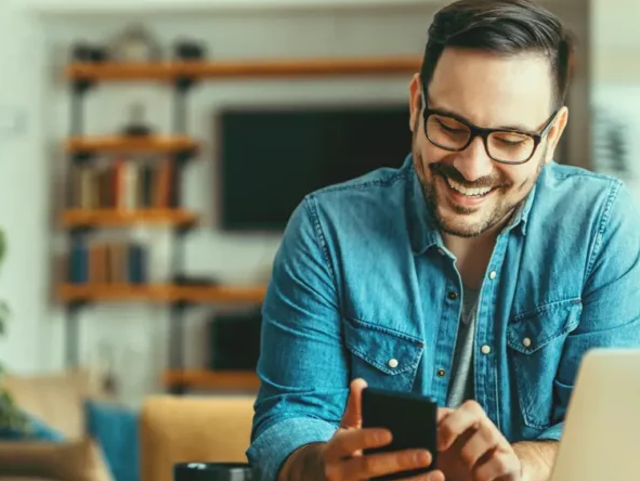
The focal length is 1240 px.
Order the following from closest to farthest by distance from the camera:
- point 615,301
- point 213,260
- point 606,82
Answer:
point 615,301, point 606,82, point 213,260

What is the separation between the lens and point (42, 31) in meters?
6.65

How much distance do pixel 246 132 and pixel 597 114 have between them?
1.86 m

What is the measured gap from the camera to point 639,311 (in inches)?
60.6

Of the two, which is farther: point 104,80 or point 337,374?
point 104,80

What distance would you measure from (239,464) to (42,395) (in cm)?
388

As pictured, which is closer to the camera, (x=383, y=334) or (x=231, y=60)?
(x=383, y=334)

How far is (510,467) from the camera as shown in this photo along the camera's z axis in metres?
1.24

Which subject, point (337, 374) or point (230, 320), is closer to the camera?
point (337, 374)

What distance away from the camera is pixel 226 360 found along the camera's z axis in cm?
627

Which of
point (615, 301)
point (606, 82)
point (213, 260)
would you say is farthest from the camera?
point (213, 260)

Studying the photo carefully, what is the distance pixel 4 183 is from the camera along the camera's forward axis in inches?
241

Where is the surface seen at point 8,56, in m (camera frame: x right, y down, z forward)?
(-1.56, -0.92, 6.17)

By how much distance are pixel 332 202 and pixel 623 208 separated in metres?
0.38

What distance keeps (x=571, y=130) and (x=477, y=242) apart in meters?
4.67

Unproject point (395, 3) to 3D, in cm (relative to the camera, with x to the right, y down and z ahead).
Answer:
(37, -116, 609)

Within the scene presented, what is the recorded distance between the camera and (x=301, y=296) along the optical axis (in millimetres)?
1536

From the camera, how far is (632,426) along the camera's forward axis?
42.0 inches

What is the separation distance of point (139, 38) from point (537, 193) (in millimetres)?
5039

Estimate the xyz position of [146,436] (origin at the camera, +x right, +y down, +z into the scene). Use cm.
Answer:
(-29, 32, 204)

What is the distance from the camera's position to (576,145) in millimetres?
6183

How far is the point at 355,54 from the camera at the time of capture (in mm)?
6456

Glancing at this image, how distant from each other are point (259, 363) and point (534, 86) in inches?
19.2
